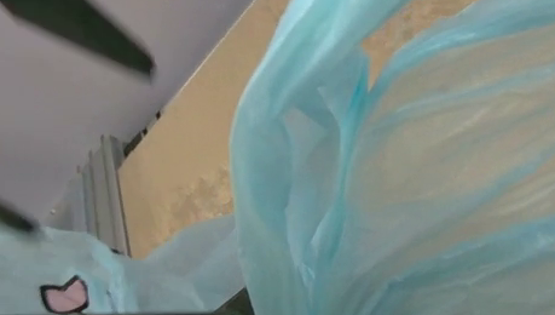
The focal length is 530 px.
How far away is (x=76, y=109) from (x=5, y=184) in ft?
0.482

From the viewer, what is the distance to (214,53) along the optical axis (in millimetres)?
622

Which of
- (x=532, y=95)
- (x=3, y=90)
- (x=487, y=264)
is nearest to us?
(x=487, y=264)

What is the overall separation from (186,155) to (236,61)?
0.378 ft

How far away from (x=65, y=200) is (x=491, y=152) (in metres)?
0.616

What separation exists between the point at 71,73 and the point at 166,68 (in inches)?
4.43

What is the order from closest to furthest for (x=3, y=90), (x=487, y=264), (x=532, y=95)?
(x=487, y=264) → (x=532, y=95) → (x=3, y=90)

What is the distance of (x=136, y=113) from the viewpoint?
72.5cm

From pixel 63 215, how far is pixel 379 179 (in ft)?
1.782

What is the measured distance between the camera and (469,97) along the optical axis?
0.323 m

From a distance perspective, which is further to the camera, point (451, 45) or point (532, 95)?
point (451, 45)

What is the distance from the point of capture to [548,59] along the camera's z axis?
301 millimetres

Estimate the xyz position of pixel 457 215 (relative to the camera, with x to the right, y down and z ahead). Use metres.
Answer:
(0.104, 0.033, 0.296)

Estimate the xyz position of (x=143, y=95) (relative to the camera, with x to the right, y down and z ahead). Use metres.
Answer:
(-0.176, -0.083, 0.711)

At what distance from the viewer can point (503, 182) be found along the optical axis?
28.9 centimetres

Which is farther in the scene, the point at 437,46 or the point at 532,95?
the point at 437,46

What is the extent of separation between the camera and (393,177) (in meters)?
0.326

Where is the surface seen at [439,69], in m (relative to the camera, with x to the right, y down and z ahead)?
(0.110, -0.060, 0.348)

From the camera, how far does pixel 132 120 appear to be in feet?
2.397

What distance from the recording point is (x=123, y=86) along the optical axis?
2.286ft

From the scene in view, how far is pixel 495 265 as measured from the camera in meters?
0.273

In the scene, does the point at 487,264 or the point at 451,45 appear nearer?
the point at 487,264

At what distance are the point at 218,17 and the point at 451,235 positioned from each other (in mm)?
471
